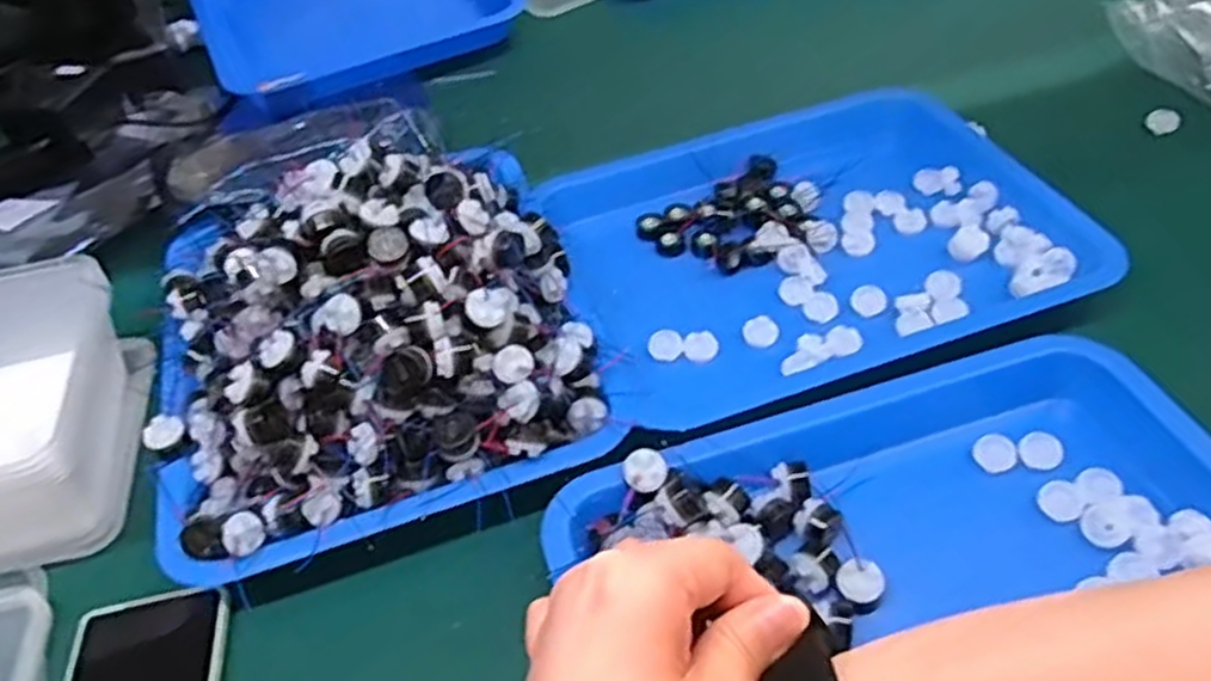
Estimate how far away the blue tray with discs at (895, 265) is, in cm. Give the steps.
Opposite edges: (608, 400), (1109, 231)
Actual span ≈ 35.6 cm
Span in pixels = √((1109 - 608)² + (400 - 231)²) = 529 px
Focal length ≈ 910 px
Depth = focal length × actual span / span in pixels = 910 × 35.6 / 529 = 61.2 cm
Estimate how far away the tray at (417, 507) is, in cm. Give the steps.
Opposite edges: (167, 578), (631, 422)
Actual span ≈ 28.7 cm
Span in pixels = √((631 - 167)² + (578 - 422)²) = 490 px
Depth = focal length × actual span / span in pixels = 910 × 28.7 / 490 = 53.3 cm
